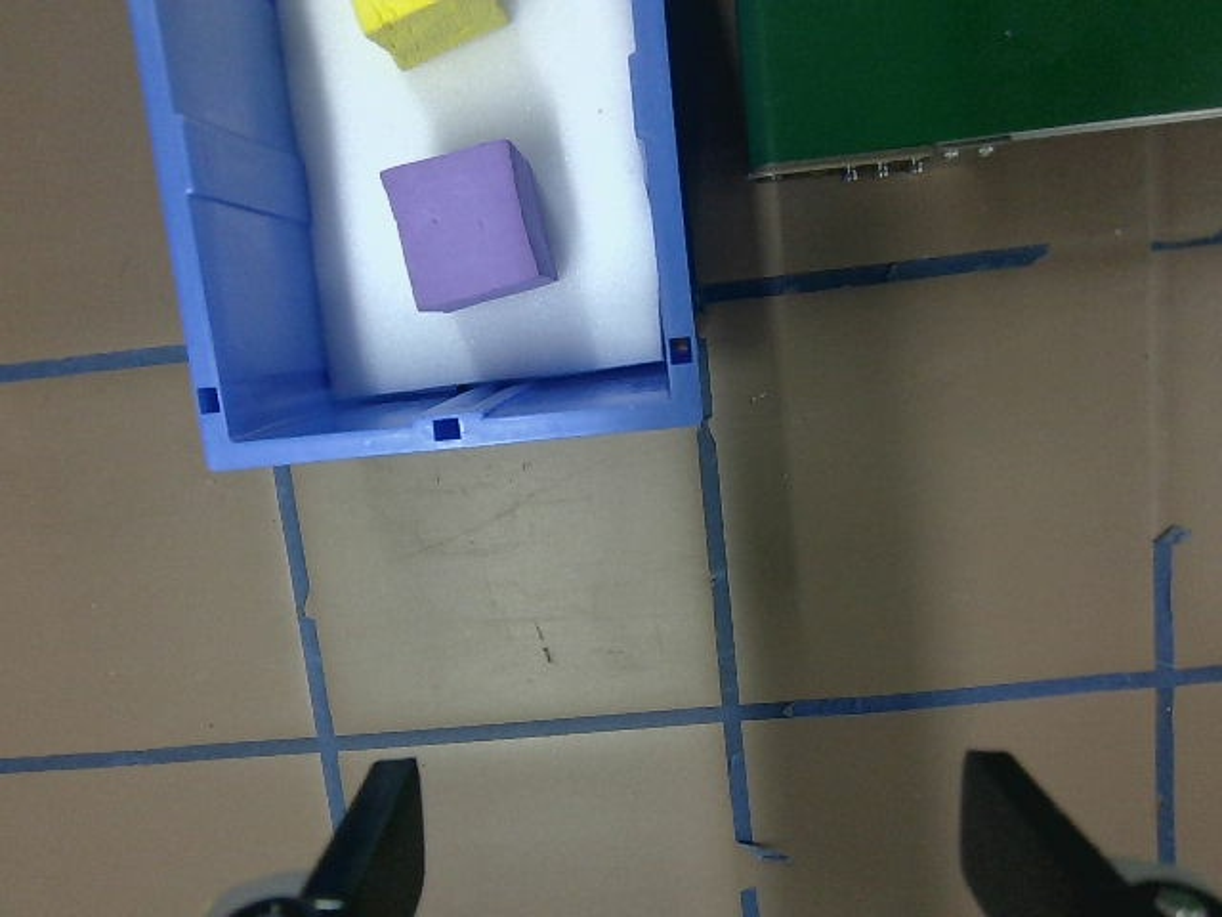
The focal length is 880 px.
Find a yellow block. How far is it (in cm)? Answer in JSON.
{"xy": [417, 29], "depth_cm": 40.3}
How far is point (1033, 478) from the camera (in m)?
0.467
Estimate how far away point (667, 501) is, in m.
0.485
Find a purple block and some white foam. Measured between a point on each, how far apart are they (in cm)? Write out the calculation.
Purple block: pixel (464, 205), depth ≈ 39.0 cm
White foam: pixel (541, 85), depth ≈ 42.6 cm
Difference across the image ≈ 7.5 cm
Depth difference = 42.6 - 39.0 = 3.6 cm
Total distance = √(difference across the image² + depth difference²) = √(7.5² + 3.6²) = 8.3 cm
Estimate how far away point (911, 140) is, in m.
0.377
